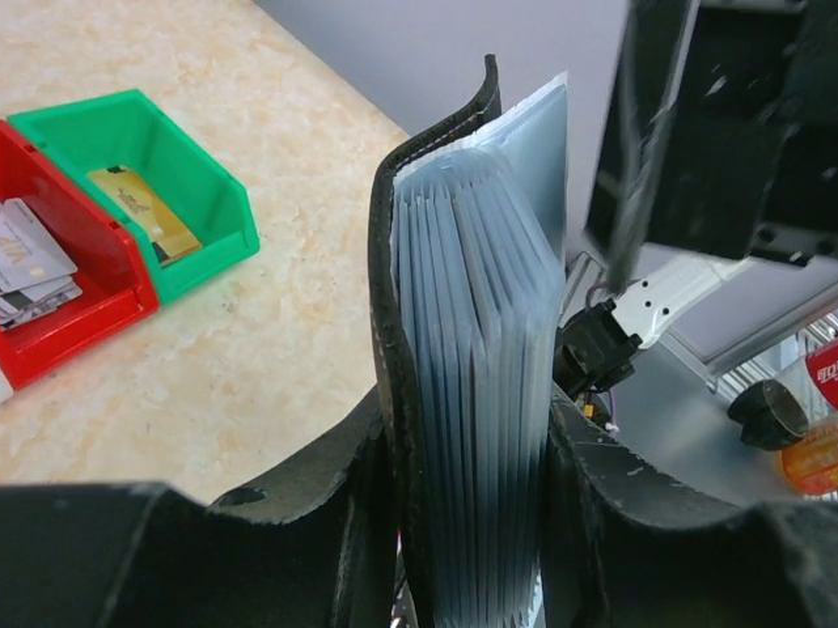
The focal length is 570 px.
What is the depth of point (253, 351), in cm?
53.3
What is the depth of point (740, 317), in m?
0.89
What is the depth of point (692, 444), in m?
0.81
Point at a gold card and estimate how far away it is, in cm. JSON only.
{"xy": [118, 179], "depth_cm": 54.7}
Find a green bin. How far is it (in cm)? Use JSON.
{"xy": [94, 134], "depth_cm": 51.3}
